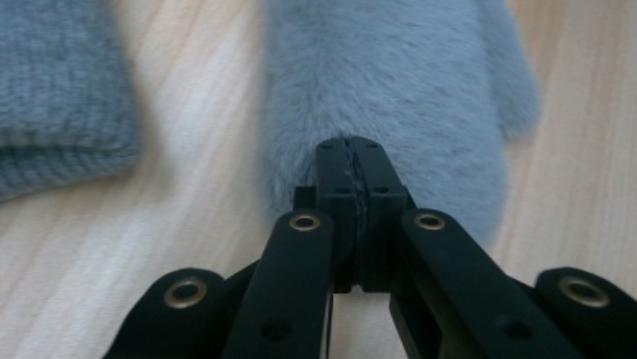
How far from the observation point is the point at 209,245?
0.372ft

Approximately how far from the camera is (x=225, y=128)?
127 millimetres

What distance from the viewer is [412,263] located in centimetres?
6.8

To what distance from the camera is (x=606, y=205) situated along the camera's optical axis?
0.439ft

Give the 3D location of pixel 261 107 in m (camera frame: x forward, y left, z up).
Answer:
(0.128, 0.020, 0.026)

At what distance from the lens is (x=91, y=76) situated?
3.79 inches

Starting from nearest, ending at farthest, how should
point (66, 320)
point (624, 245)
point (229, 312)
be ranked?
point (229, 312) < point (66, 320) < point (624, 245)

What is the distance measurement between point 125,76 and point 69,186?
4.0 cm

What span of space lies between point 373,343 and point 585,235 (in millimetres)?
88

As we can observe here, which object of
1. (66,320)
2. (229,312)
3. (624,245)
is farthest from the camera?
(624,245)

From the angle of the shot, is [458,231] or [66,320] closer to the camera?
[458,231]

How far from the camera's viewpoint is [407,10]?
0.141 metres

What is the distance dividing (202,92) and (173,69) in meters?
0.015

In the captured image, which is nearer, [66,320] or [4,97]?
[4,97]

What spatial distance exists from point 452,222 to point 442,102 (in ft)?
0.211

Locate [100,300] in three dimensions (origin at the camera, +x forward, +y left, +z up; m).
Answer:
(0.105, 0.064, -0.036)

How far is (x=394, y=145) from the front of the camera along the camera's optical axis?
115mm

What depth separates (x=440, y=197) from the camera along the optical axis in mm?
111

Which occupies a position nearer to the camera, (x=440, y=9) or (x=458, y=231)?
(x=458, y=231)

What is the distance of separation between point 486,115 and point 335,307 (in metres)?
0.085

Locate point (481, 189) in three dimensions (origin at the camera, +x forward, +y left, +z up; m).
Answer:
(0.115, -0.053, -0.003)

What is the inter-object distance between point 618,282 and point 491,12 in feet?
0.392

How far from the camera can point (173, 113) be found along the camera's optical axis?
0.127 metres
